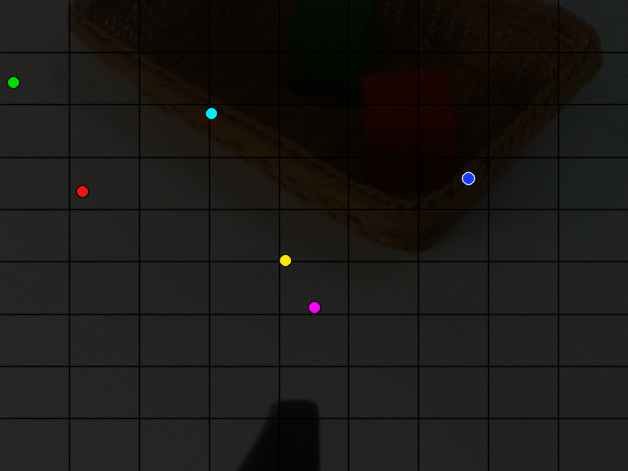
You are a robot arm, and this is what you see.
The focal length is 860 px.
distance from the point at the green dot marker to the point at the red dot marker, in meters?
Approx. 0.121 meters
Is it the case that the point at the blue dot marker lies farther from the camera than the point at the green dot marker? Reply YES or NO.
NO
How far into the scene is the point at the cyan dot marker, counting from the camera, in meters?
Approx. 0.483 meters
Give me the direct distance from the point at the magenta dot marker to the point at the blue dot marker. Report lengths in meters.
Approx. 0.109 meters
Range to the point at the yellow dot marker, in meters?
Approx. 0.493 meters
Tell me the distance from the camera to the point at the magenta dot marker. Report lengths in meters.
Approx. 0.472 meters
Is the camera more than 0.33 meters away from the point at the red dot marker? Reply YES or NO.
YES
